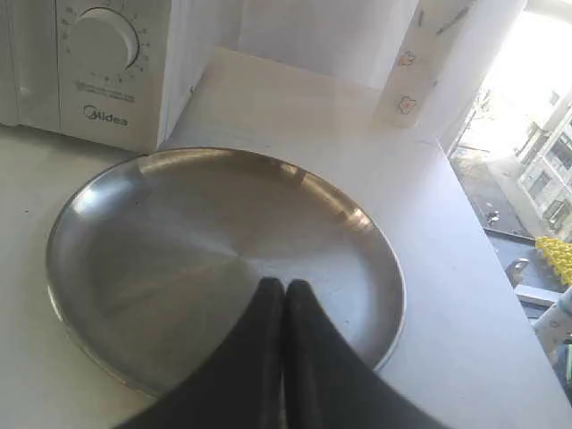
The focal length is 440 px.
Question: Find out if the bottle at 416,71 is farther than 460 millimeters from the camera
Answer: yes

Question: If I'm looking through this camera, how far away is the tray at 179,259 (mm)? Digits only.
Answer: 339

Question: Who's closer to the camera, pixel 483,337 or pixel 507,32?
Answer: pixel 483,337

